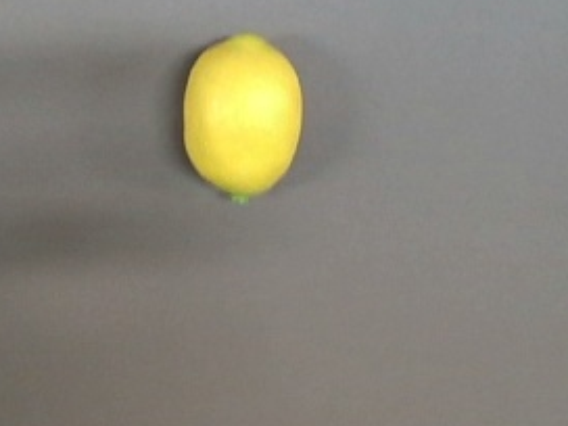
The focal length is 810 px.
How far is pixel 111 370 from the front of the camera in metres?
0.507

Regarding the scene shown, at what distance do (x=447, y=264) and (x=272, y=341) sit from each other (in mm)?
117

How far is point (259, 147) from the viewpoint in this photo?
41.5 cm

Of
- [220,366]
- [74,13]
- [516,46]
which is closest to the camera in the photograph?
[74,13]

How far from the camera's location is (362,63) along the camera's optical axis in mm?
463

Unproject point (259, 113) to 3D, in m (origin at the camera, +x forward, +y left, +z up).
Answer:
(0.409, 0.013, 0.050)

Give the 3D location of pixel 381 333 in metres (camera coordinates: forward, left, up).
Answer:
(0.514, -0.058, -0.074)

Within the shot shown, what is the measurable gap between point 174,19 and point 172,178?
0.303 feet

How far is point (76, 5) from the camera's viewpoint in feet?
1.438

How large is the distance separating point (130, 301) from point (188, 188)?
3.18 inches

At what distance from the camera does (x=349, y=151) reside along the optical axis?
0.478 meters

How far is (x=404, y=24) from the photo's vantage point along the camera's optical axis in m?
0.458

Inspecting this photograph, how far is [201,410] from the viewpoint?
520 millimetres

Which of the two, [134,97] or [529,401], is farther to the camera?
[529,401]

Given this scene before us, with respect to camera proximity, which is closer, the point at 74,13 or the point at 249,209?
the point at 74,13

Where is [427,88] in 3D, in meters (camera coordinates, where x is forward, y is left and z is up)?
(0.470, -0.080, 0.071)

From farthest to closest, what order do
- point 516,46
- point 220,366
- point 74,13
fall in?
point 220,366 → point 516,46 → point 74,13

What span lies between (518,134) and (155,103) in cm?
21.0

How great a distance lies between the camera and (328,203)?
0.486 meters

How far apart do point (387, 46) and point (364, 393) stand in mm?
217

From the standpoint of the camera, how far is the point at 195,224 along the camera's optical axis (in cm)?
48.3

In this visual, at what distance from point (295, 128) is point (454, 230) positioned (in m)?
0.130
